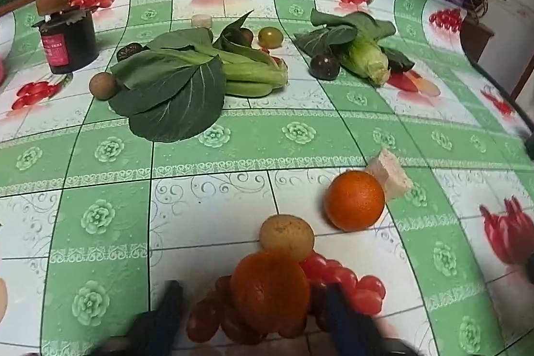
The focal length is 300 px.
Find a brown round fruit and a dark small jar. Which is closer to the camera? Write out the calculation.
Brown round fruit: pixel (287, 234), depth ≈ 12.6 cm
Dark small jar: pixel (68, 36), depth ≈ 20.0 cm
Comparison: 12.6 < 20.0
Closer: brown round fruit
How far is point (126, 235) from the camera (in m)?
0.142
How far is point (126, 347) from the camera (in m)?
0.077
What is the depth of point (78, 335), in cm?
11.2
